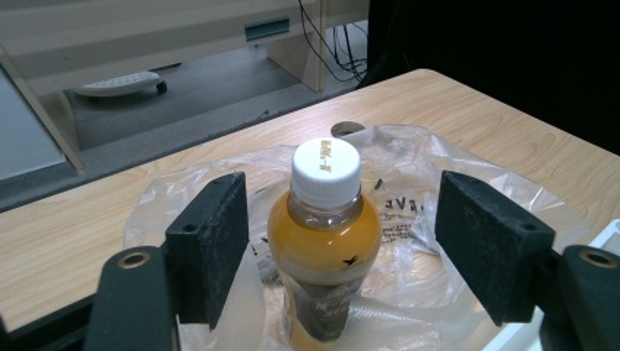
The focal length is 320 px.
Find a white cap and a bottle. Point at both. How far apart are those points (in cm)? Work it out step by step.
White cap: at (326, 157), depth ~ 13.4 cm
Bottle: at (323, 224), depth ~ 14.1 cm
Offset in the image plane ~ 2.9 cm
Depth offset = 14.1 - 13.4 = 0.7 cm
Straight-line distance = sqrt(offset in the image plane**2 + depth offset**2) = sqrt(2.9**2 + 0.7**2) = 3.0 cm
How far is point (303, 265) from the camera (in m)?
0.15
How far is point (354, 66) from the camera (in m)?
1.77
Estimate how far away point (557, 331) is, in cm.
6.1
